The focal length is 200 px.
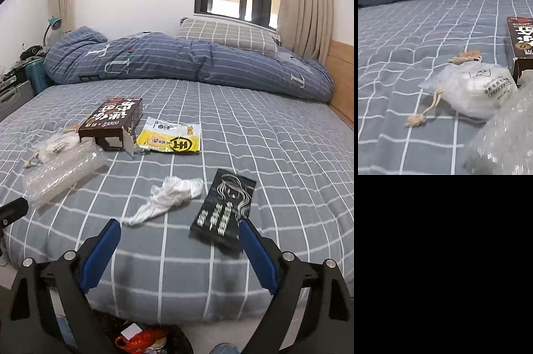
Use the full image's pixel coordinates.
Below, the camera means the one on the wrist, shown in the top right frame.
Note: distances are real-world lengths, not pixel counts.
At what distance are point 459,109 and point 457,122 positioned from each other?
16mm

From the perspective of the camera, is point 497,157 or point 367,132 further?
point 367,132

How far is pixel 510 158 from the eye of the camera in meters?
0.142

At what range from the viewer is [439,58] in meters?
0.341

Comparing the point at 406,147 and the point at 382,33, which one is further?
the point at 382,33

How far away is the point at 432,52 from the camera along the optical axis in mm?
368

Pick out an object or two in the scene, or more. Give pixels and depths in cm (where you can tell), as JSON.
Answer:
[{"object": "white drawstring pouch", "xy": [476, 94], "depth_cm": 21.1}, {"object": "clear bubble-wrap bag", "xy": [525, 134]}]

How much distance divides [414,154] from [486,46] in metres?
0.238

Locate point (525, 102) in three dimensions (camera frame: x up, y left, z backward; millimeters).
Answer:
(-14, -77, -186)

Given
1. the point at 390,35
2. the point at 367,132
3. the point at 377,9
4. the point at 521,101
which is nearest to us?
the point at 521,101

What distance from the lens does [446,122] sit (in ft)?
0.719

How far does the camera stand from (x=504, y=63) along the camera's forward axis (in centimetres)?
30.2

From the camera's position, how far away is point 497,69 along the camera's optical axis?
236 millimetres

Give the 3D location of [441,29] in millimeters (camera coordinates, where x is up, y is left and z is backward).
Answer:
(134, 16, -467)

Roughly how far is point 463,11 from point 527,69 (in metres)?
0.413

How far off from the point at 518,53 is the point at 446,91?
0.319 feet

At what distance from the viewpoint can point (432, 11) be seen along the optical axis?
0.641m

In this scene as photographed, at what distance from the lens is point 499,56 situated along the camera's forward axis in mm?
321
